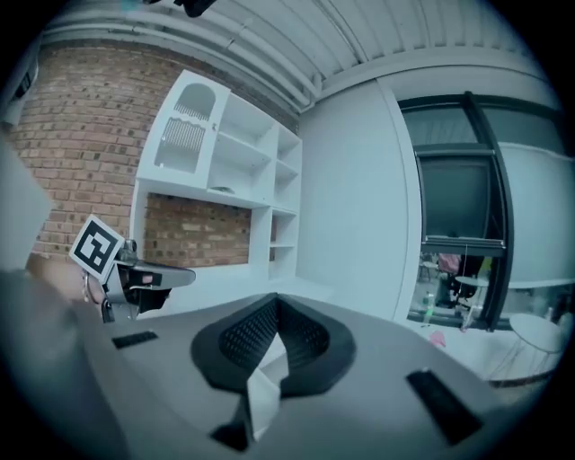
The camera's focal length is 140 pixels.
point x=189, y=207 vs point x=321, y=243 farther	point x=321, y=243
point x=273, y=255 distance from lens (cm)	120.9
straight-line distance point x=295, y=185 to point x=273, y=255 (cm)	63.4
distance camera to point x=295, y=185 (cm)	103.2
